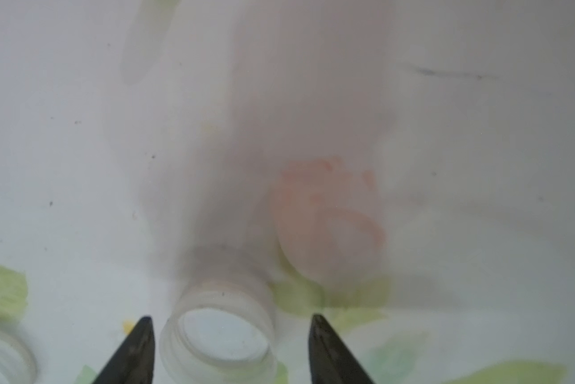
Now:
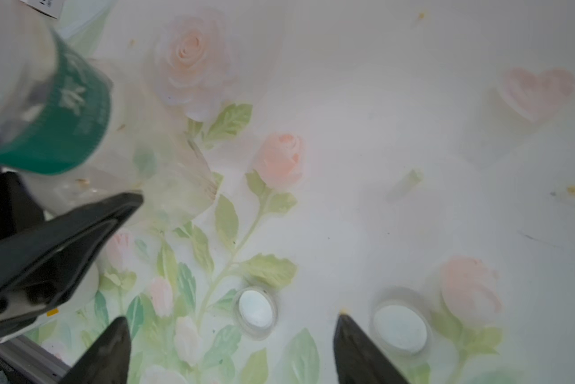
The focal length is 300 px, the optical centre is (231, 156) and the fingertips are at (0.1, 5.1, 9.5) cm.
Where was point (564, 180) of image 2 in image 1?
out of view
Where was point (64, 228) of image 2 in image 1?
out of view
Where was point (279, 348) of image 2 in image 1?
out of view
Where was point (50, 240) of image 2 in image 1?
out of view
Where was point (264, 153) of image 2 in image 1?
out of view
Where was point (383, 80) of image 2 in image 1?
out of view
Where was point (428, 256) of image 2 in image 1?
[240, 180]
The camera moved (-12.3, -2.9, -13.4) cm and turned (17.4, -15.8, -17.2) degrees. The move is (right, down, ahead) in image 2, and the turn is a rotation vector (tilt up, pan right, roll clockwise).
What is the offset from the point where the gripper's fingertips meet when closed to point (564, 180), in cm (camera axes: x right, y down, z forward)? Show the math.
In image 1: out of view, so can't triangulate
Estimated depth: about 18.8 cm
Right of the camera: about 21.0 cm
Down from the camera: about 1.3 cm
From the fingertips = (right, down, depth) - fingertips = (21.0, 1.3, 18.8) - (0.1, 5.1, 9.5) = (20.9, -3.8, 9.3) cm
Is that point where the fingertips would close? no
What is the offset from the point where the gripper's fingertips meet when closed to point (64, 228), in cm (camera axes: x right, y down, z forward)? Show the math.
In image 1: out of view, so can't triangulate
Estimated depth: about 11.0 cm
Right of the camera: about -6.1 cm
Down from the camera: about 2.4 cm
From the fingertips = (right, down, depth) - fingertips = (-6.1, 2.4, 11.0) - (0.1, 5.1, 9.5) = (-6.2, -2.7, 1.5) cm
Is that point where the fingertips would close? no
